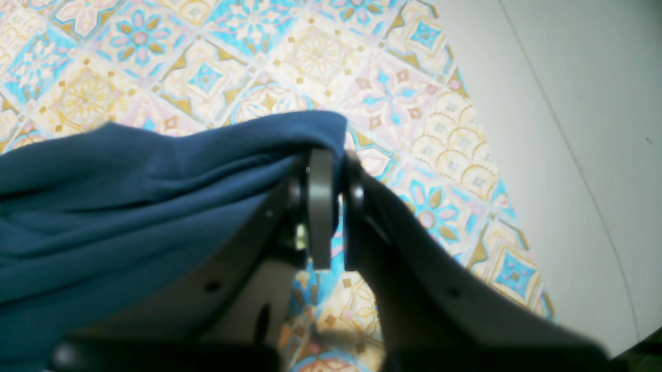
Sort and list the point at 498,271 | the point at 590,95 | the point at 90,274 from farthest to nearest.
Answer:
the point at 590,95, the point at 498,271, the point at 90,274

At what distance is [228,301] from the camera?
0.182 ft

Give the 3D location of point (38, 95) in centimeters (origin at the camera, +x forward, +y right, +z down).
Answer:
(28.7, -30.3, -9.4)

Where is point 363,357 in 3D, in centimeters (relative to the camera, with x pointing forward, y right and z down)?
(23.5, 2.6, 14.2)

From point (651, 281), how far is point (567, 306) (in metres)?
0.088

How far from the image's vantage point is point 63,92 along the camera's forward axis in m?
0.289

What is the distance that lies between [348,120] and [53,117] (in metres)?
0.299

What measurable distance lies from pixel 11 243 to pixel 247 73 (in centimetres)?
24.3

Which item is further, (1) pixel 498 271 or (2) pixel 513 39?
(2) pixel 513 39

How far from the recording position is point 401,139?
28.4cm

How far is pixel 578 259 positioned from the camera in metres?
0.256

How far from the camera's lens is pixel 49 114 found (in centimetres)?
28.2

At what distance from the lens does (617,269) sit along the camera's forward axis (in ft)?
0.834

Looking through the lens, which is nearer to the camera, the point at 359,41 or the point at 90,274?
the point at 90,274

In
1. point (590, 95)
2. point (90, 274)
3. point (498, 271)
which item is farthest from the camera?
point (590, 95)

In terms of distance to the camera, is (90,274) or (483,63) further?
(483,63)

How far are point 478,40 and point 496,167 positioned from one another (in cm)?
15.1

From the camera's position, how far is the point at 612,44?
319 mm

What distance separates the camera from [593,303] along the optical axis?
9.69 inches

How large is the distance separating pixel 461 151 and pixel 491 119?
5.0 cm

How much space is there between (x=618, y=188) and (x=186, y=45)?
1.535ft

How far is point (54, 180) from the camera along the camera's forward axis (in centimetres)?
21.8

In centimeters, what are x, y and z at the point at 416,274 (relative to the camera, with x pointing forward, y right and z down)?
(6.1, 1.8, 1.9)
